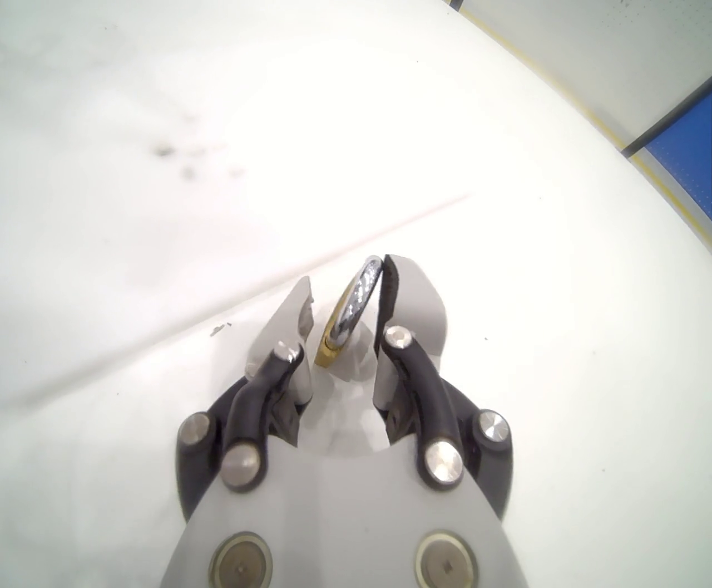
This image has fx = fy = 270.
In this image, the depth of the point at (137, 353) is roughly 12 cm.
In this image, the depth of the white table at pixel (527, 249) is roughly 20 cm.
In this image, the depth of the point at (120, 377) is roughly 12 cm.
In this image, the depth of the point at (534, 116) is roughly 28 cm.
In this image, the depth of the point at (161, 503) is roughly 11 cm.
